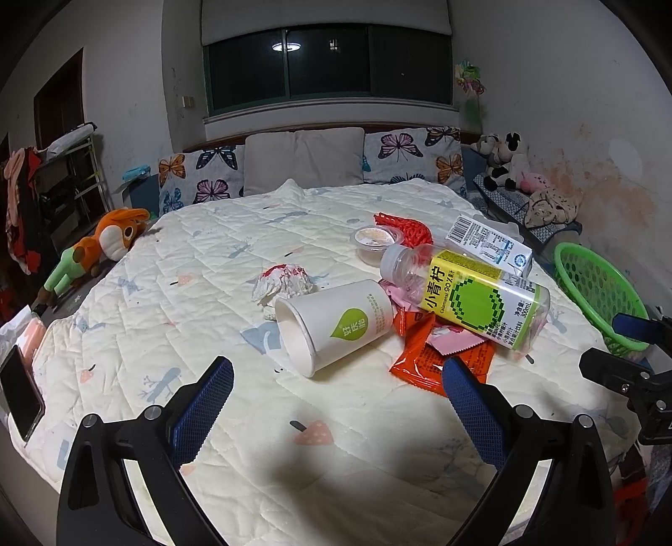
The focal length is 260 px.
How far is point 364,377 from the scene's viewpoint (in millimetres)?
205

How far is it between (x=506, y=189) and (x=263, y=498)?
4.877ft

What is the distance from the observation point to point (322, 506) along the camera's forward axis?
0.123m

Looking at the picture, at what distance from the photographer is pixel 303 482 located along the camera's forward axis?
0.449 feet

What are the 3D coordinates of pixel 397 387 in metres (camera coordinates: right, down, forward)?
(0.051, 0.082, 0.195)

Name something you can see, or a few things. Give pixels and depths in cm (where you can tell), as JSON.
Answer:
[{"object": "dark window", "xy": [328, 63]}, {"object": "pale quilt", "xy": [235, 261], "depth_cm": 36.5}, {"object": "tipped paper cup", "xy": [336, 323], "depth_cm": 18.2}]

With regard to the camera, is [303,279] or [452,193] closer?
[303,279]

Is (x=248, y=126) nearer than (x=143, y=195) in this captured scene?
No

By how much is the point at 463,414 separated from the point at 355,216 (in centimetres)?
41.8

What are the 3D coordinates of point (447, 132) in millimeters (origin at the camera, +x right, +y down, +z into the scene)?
(582, -794, 1078)

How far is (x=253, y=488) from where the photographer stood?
0.131m

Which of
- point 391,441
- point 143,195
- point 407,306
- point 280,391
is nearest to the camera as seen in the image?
point 391,441

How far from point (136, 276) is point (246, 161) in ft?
3.170

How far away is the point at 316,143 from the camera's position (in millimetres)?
1083

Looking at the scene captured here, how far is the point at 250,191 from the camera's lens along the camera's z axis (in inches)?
45.46

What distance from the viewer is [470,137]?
120.7 cm

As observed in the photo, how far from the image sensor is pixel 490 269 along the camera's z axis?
7.53 inches

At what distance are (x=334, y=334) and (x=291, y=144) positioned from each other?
1169 mm
